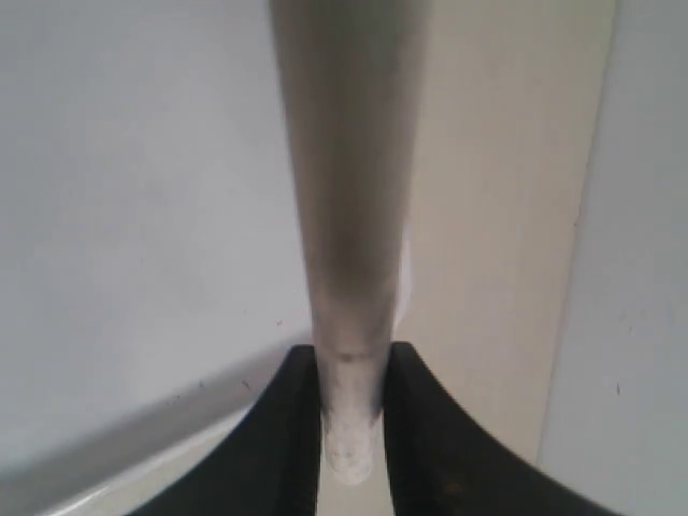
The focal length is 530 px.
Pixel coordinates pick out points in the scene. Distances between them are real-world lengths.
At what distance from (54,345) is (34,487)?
0.168 feet

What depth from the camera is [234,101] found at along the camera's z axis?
183 millimetres

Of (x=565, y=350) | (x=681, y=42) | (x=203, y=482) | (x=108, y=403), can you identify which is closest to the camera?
(x=203, y=482)

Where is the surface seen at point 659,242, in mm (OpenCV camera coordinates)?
(164, 2, 277)

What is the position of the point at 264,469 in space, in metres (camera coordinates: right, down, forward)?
(-0.010, 0.031, 0.071)

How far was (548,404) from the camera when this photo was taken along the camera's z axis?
355 mm

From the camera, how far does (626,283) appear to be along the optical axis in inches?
11.65

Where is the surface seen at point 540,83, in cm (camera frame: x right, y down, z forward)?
(10.0, -7.8, 27.0)

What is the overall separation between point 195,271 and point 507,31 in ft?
0.587

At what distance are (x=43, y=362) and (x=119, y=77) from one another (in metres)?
0.095

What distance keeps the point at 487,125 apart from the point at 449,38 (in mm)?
48

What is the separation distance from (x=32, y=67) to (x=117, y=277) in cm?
6.9

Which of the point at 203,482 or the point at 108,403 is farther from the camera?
the point at 108,403

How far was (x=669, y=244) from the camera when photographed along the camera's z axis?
10.72 inches

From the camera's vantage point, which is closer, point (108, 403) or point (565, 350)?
point (108, 403)

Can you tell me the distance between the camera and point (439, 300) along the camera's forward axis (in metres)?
0.272

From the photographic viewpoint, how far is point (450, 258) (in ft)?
0.884

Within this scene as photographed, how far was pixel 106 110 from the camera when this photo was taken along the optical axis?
6.49 inches

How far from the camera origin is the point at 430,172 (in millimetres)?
246

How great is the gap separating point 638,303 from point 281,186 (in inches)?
8.33

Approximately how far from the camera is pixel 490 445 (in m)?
0.076

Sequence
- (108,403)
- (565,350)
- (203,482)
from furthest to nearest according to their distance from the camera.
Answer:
(565,350), (108,403), (203,482)
